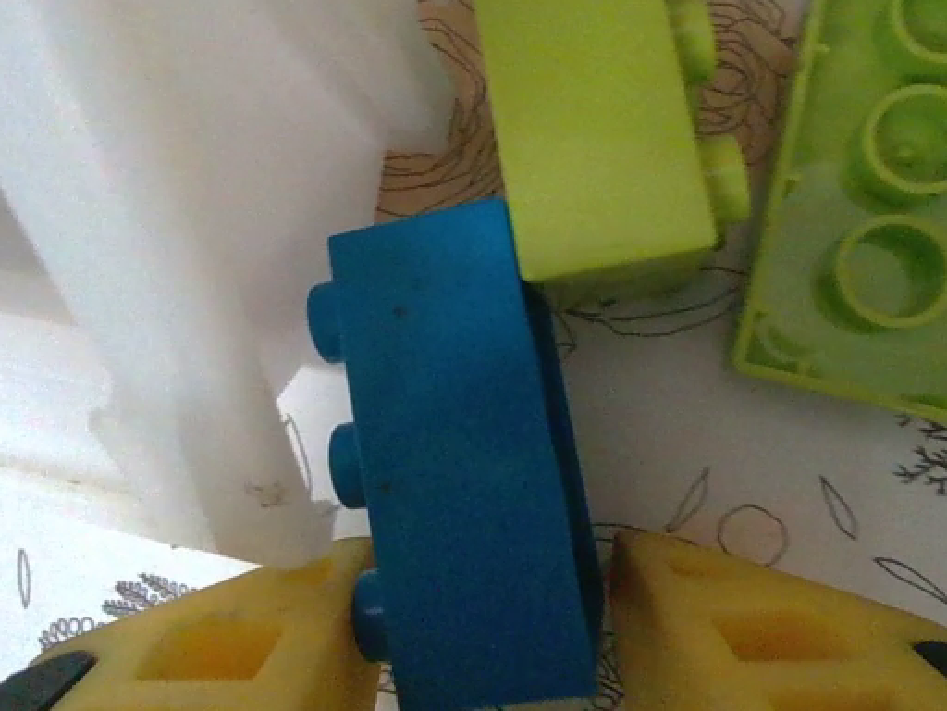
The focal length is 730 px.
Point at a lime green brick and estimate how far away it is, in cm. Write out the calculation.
Location: (622, 204)
Edges: (489, 83), (712, 46)
Span in pixels = √((712 - 489)² + (83 - 46)²) = 226 px
Real span ≈ 2.3 cm
Distance = focal length · real span / span in pixels = 730 · 2.3 / 226 = 7.4 cm
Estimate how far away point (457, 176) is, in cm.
10.6
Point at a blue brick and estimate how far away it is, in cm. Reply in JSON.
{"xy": [481, 597], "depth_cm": 6.8}
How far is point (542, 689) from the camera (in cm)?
6.7
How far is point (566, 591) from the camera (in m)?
0.067
